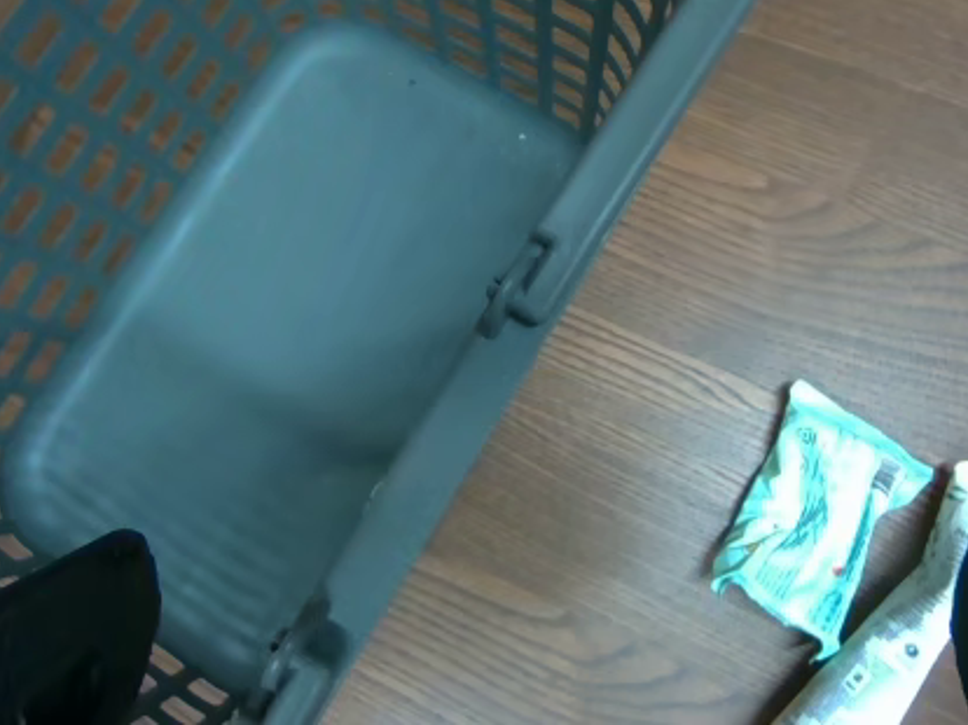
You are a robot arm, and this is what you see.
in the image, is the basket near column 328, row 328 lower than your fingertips no
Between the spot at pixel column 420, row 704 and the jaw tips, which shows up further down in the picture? the spot at pixel column 420, row 704
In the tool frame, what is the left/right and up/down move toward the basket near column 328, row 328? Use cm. left 12.7 cm and down 13.9 cm
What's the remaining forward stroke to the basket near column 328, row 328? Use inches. 13.0 in
